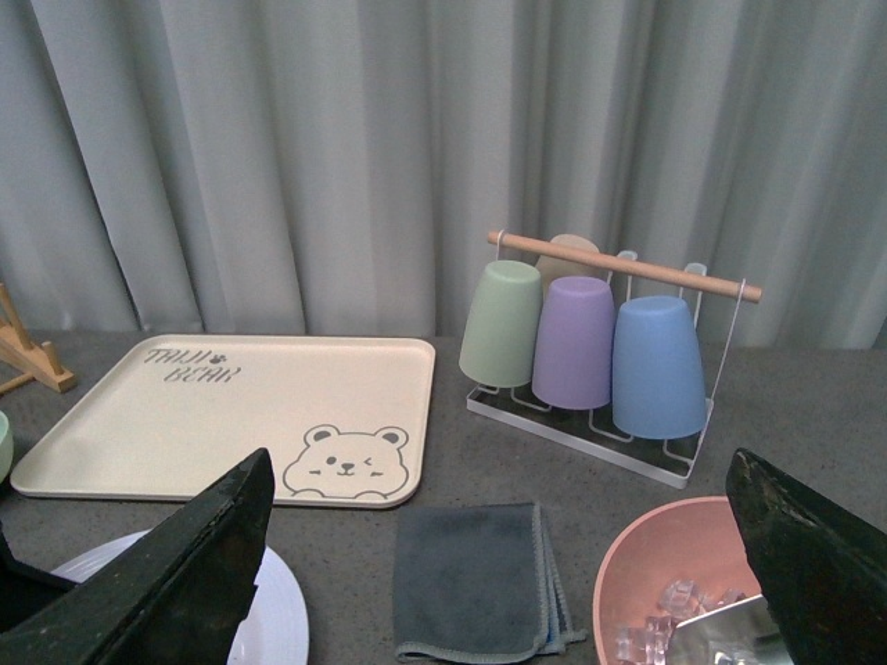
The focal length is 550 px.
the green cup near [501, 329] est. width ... 0.068 meters
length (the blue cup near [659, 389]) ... 0.119 meters
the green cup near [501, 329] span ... 0.124 meters
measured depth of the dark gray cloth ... 0.407 meters
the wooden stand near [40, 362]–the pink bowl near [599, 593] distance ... 0.667 meters
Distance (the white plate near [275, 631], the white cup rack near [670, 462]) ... 0.365 meters
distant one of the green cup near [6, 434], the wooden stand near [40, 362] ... the wooden stand
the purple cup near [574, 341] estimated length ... 0.120 meters
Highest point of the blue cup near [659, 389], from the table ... 0.168 meters
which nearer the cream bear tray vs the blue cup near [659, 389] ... the blue cup
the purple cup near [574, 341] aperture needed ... 0.066 meters
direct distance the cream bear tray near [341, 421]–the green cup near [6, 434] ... 0.304 meters
